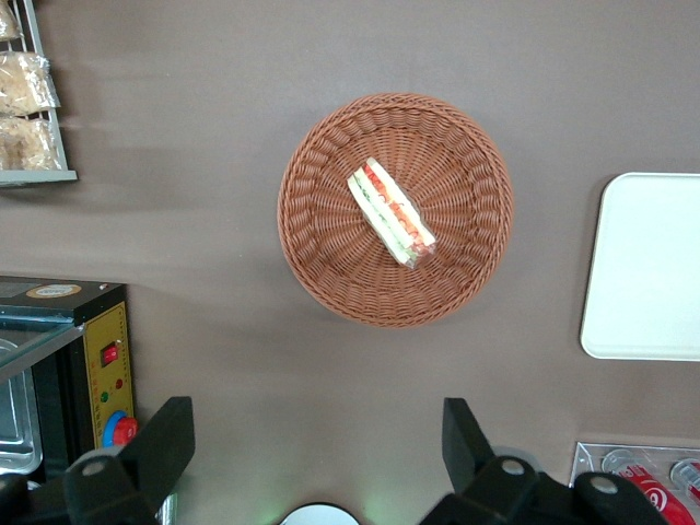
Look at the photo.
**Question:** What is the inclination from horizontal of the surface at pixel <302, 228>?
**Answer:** About 57°

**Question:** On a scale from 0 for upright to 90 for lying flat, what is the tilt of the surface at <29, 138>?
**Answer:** About 82°

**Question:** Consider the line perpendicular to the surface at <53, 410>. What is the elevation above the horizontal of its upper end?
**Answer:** About 78°

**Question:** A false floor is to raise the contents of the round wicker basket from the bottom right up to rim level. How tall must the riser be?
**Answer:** About 0.045 m

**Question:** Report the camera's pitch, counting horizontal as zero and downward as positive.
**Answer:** About 77°

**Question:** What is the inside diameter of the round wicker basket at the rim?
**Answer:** About 0.275 m

